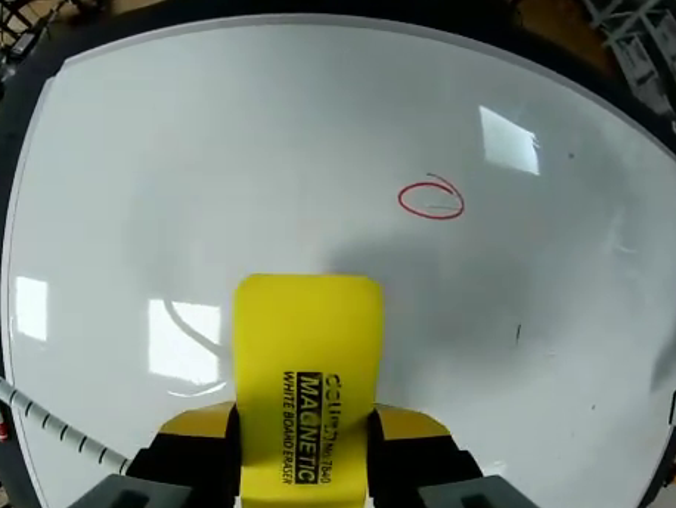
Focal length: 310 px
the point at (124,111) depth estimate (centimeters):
19
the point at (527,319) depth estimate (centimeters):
19
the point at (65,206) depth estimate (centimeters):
18
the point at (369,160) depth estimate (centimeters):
19
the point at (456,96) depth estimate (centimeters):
20
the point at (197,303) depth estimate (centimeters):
18
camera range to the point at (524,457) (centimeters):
18
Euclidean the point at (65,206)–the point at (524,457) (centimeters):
43
